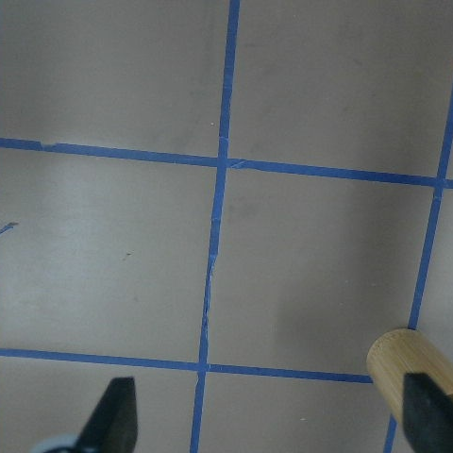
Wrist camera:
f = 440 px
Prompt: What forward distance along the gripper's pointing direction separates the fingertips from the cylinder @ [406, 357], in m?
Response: 0.285 metres along the approach axis.

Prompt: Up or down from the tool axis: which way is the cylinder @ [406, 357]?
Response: You'd move down.

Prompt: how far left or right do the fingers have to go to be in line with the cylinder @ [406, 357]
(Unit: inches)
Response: Maybe 6.5 inches right.

